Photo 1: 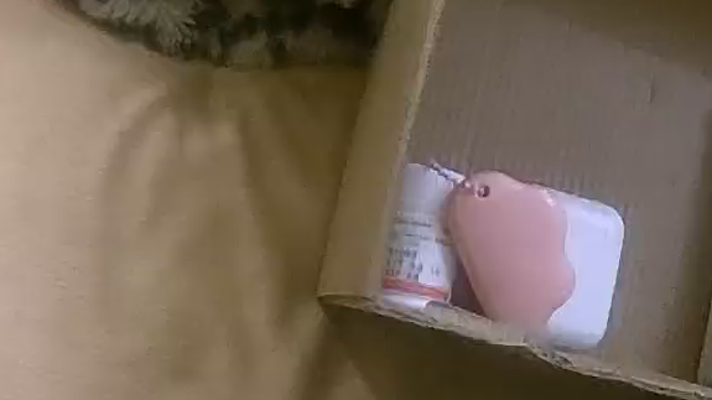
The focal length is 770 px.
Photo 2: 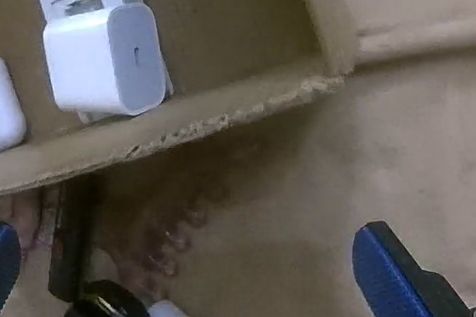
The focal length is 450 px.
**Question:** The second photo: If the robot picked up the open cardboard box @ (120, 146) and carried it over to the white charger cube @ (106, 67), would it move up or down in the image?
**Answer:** up

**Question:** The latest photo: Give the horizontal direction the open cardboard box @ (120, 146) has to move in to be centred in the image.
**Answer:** right

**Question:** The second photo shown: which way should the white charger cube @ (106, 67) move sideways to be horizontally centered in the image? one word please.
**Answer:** right

